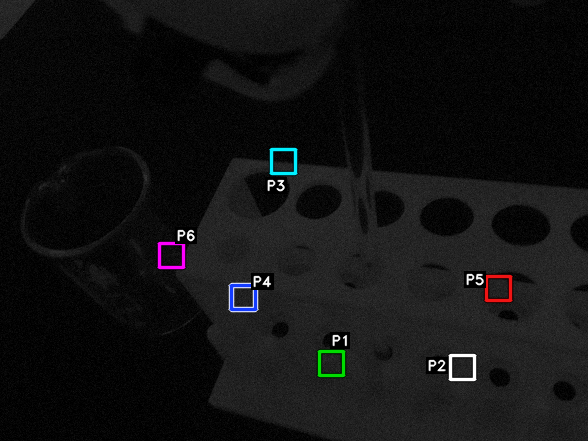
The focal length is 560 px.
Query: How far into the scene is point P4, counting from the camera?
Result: 28 cm
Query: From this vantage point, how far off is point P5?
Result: 30 cm
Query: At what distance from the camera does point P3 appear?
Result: 40 cm
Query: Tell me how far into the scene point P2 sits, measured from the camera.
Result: 28 cm
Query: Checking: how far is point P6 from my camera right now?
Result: 30 cm
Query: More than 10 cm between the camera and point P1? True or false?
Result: True
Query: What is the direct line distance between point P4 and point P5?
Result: 13 cm
